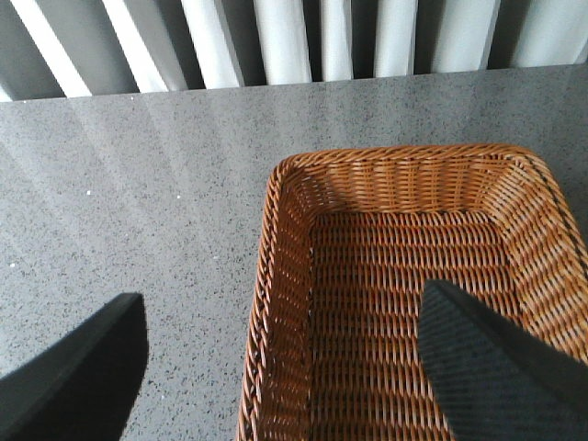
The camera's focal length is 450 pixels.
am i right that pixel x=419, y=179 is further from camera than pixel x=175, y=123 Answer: No
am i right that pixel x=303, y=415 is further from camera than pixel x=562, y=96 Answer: No
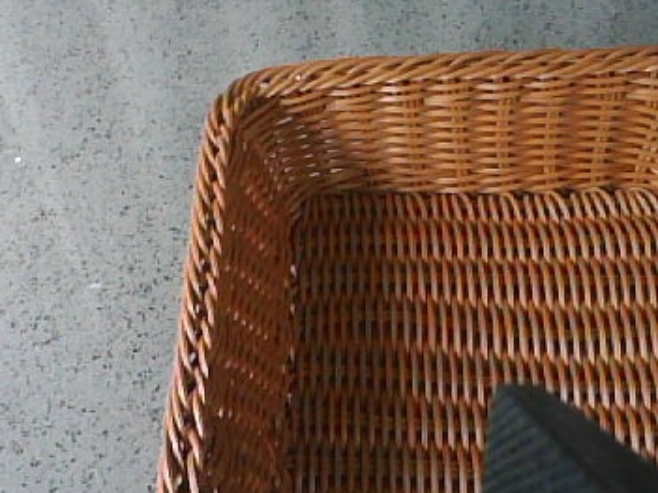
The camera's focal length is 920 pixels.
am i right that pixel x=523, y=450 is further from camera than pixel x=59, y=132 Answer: No
